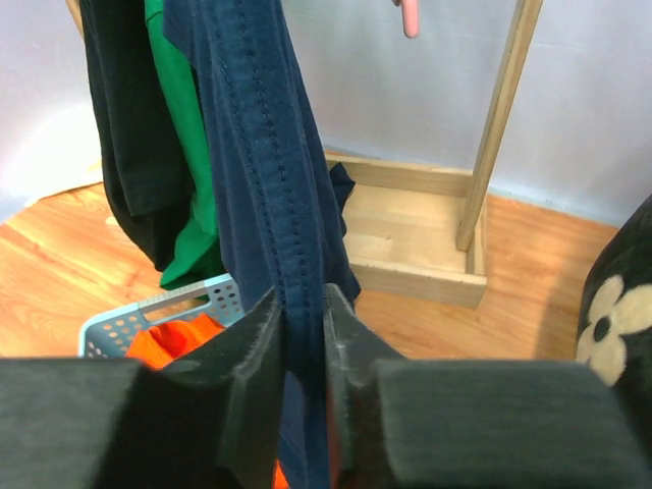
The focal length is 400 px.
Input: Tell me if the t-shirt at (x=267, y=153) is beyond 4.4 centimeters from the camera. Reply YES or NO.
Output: YES
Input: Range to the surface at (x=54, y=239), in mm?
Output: approximately 672 millimeters
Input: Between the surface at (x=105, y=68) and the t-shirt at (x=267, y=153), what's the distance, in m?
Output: approximately 0.248 meters
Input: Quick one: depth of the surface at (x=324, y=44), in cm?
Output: approximately 68.9 centimeters
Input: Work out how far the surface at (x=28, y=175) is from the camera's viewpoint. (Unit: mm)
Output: approximately 775 millimeters
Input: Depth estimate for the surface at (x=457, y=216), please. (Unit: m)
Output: approximately 0.645 meters
